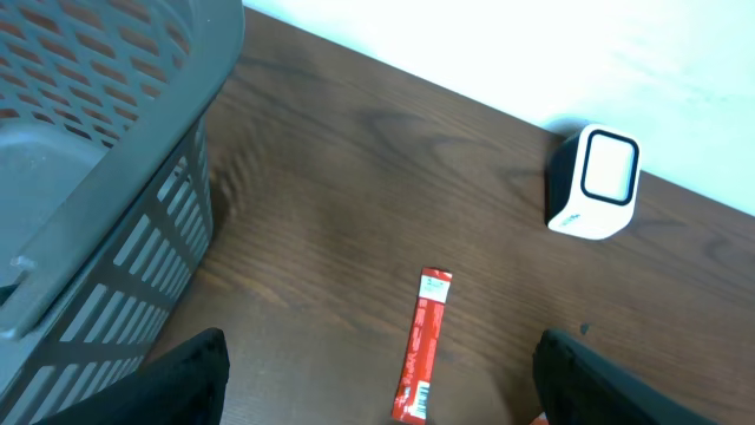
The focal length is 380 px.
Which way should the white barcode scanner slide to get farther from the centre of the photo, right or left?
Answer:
right
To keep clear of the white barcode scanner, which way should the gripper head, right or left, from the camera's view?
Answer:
left
